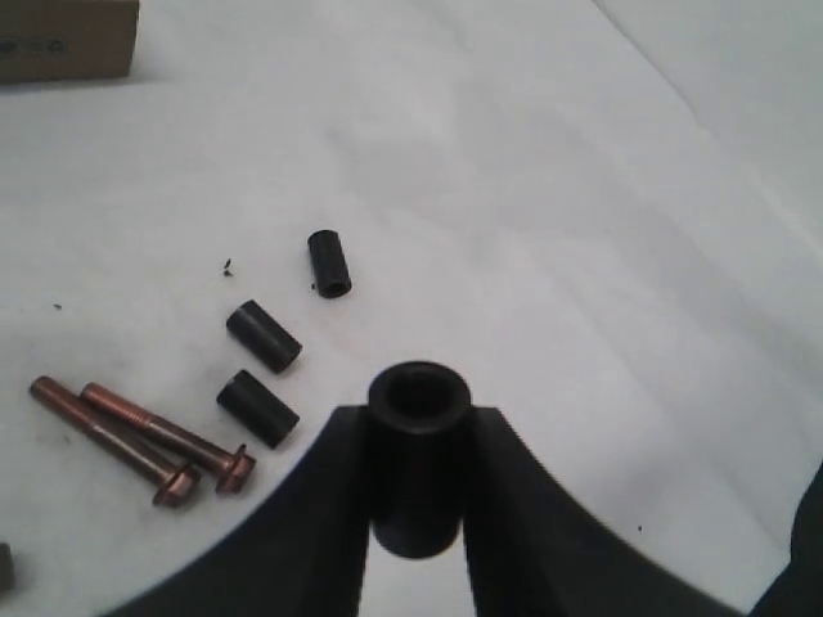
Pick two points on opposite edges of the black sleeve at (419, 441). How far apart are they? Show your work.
True span ≈ 3.5 cm
Endpoints: (419, 361), (419, 558)
Apparent span = 558 - 361 = 197 px
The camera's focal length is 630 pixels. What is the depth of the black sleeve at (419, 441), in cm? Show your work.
Depth = focal length · true span / apparent span = 630 · 3.5 / 197 = 11.2 cm
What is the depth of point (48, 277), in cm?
27.4
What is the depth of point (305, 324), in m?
0.32
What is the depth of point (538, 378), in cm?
36.6
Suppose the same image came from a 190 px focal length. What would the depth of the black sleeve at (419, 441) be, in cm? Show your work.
Depth = focal length · true span / apparent span = 190 · 3.5 / 197 = 3.4 cm
